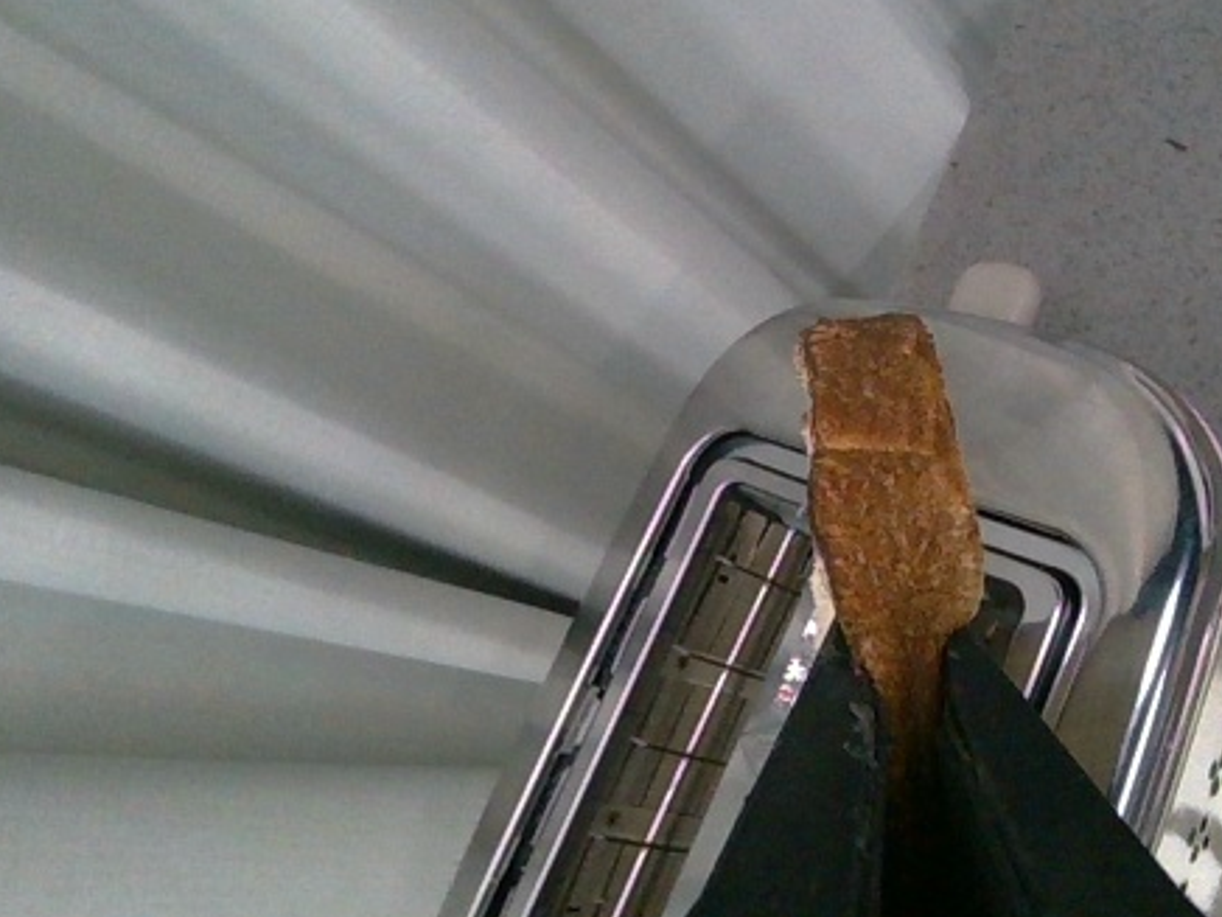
Q: How broad is the brown-crusted tan bread slice at (889, 489), in inches?
A: about 0.6 inches
Q: What's the camera depth reading for the brown-crusted tan bread slice at (889, 489), in inches?
A: about 3.8 inches
